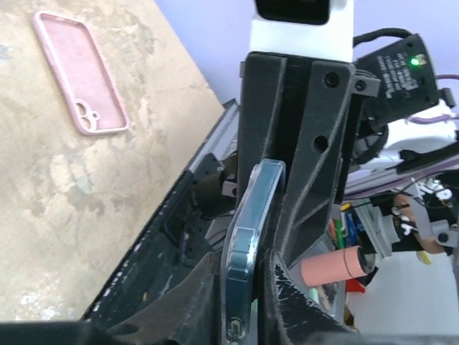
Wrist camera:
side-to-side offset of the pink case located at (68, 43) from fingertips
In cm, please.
23.2 centimetres to the left
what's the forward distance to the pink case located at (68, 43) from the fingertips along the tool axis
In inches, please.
approximately 13.9 inches
